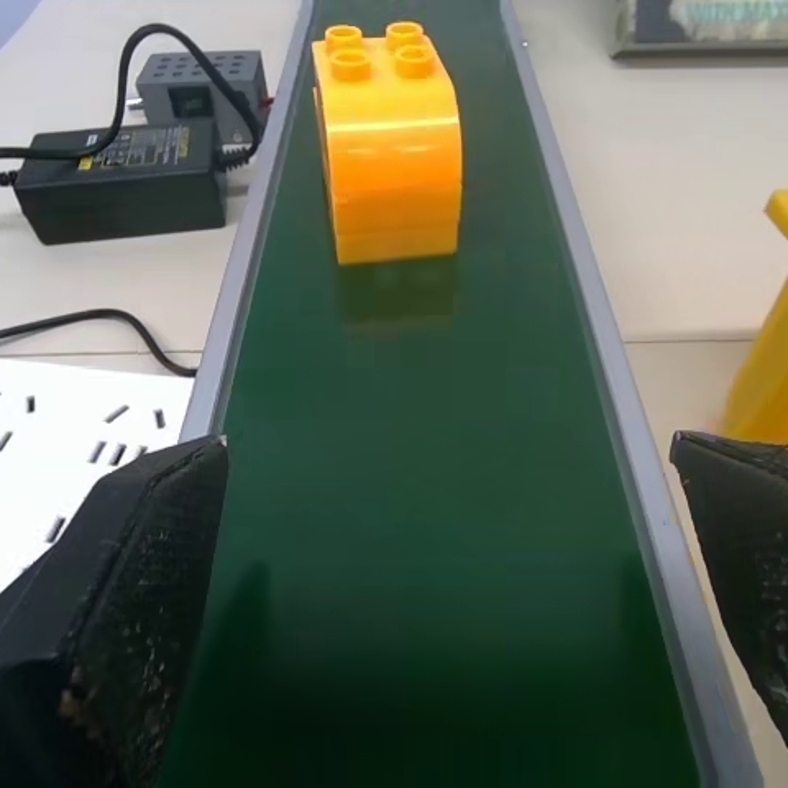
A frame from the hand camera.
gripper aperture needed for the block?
Around 33 millimetres.
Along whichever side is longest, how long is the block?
Around 63 millimetres.
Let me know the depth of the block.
Around 158 millimetres.
